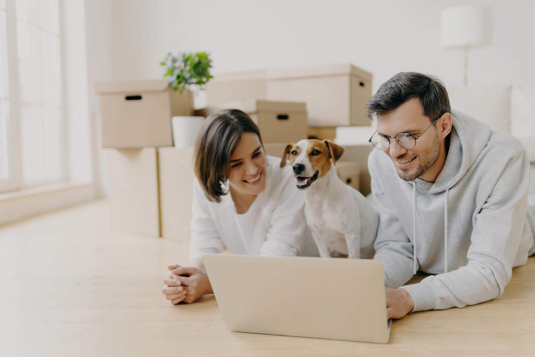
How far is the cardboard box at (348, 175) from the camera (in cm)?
249.2
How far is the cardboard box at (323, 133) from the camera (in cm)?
267.6
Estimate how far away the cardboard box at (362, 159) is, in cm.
279.5
